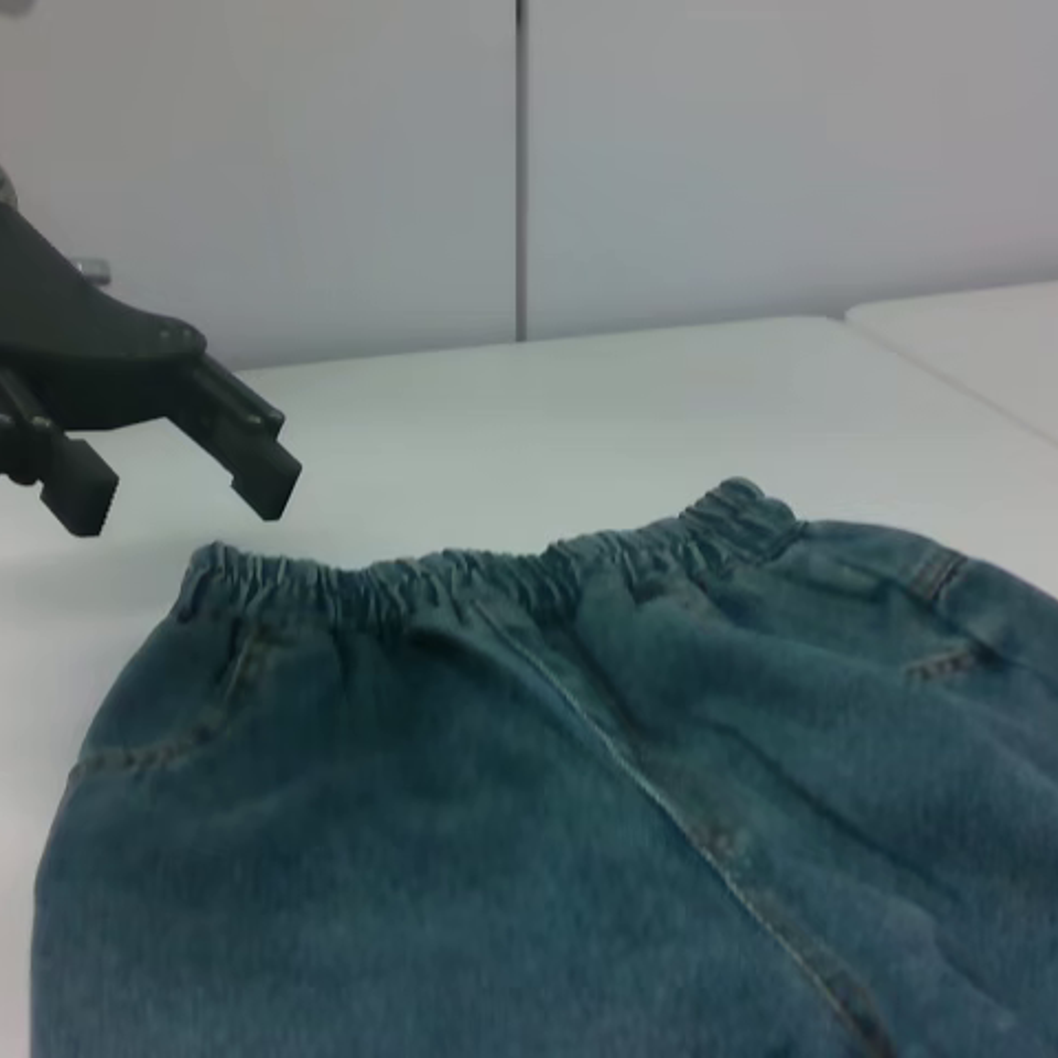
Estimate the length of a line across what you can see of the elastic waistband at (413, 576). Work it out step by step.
True size: about 24.2 cm
Endpoints: (176, 607), (799, 528)
Size in pixels = sqrt((799 - 176)^2 + (607 - 528)^2) = 628 px
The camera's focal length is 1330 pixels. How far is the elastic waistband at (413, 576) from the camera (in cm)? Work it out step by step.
Distance = focal length * true size / size in pixels = 1330 * 24.2 / 628 = 51.3 cm
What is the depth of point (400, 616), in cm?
48.3
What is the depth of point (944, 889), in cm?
36.0
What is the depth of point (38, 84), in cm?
72.2
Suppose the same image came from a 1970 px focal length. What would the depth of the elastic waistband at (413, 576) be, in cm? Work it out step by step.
Distance = focal length * true size / size in pixels = 1970 * 24.2 / 628 = 75.9 cm
